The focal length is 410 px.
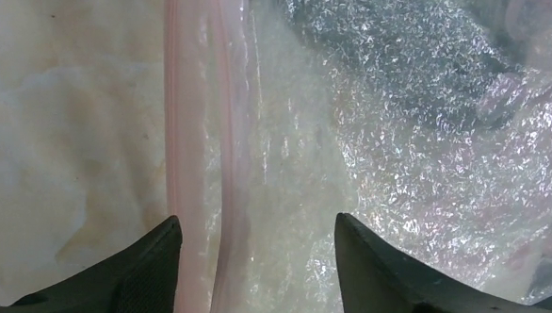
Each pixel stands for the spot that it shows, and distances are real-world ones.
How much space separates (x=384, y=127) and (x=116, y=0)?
14.6 cm

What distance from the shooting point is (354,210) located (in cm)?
22.1

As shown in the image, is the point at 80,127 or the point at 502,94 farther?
the point at 502,94

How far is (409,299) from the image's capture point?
7.6 centimetres

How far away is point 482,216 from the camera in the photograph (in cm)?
25.9

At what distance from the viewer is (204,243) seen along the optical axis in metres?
0.18

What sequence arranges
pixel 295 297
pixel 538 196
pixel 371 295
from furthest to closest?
pixel 538 196
pixel 295 297
pixel 371 295

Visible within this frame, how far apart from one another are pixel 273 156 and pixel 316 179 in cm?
2.6

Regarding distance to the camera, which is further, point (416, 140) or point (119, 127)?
point (416, 140)

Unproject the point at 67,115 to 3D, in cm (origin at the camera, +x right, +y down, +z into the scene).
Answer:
(-8.0, -1.6, 15.2)

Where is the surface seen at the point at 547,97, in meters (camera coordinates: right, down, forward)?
(0.177, -0.038, 0.271)

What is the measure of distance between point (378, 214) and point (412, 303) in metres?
0.16

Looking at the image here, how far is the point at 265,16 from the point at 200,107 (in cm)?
5.6

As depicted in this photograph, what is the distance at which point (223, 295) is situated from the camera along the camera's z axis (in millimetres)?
184

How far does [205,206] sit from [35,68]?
3.43 inches

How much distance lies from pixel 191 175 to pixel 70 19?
7.9 cm

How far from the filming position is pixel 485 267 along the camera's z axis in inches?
10.49

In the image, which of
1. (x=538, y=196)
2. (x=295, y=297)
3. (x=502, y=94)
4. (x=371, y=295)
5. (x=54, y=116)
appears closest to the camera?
(x=371, y=295)

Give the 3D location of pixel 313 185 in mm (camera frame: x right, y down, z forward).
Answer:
(19, 15, 208)

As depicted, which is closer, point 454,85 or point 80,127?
point 80,127

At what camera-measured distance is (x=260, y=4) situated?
0.648 feet

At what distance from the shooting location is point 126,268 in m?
0.09

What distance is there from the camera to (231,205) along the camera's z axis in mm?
188
